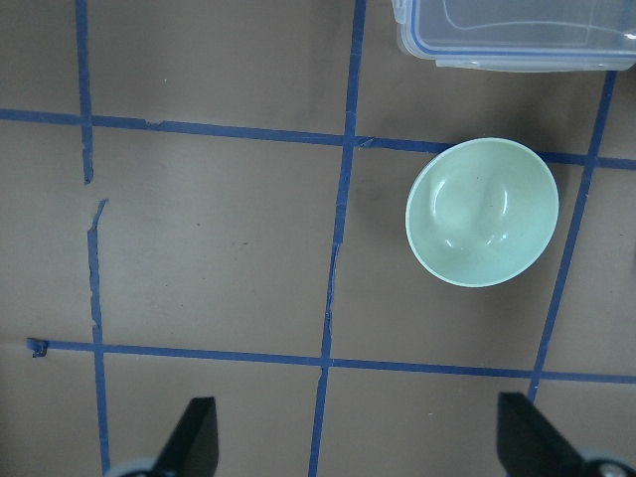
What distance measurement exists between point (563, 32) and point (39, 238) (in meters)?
0.504

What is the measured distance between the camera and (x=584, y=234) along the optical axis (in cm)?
47.3

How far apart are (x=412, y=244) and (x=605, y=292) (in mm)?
242

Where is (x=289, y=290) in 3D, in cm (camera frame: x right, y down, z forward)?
(-3.2, 5.5, 48.5)

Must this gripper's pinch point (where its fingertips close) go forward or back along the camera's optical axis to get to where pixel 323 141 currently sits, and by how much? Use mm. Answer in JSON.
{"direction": "forward", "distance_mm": 281}

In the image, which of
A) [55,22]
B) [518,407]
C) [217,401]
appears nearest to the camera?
[518,407]

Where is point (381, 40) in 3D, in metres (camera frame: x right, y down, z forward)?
(0.055, -0.178, 0.416)

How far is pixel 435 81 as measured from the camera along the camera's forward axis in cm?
42.7

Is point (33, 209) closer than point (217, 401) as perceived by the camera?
Yes

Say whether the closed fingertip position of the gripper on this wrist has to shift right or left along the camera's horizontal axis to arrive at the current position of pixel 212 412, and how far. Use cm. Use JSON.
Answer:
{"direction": "left", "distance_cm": 4.4}

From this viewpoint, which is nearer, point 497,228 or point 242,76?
point 242,76

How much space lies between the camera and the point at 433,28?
343 mm

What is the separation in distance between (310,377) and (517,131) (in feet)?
1.094

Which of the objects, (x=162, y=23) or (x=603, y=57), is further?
(x=162, y=23)

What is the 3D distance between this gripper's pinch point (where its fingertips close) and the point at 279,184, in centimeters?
31.7

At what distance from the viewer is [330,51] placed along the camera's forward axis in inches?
16.45

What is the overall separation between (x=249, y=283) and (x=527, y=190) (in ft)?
0.935

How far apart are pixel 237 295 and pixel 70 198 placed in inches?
7.46

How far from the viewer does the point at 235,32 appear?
411 mm

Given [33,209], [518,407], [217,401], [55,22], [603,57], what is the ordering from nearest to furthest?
1. [518,407]
2. [603,57]
3. [55,22]
4. [33,209]
5. [217,401]

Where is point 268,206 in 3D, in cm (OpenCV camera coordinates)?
(-5.1, -3.2, 45.9)

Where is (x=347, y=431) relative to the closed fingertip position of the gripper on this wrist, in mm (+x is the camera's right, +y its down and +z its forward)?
(20, 168, 378)

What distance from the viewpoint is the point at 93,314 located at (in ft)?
1.606

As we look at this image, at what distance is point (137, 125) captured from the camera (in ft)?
1.422

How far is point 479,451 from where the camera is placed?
551 millimetres

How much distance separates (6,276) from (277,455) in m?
0.357

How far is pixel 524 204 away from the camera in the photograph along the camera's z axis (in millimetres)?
434
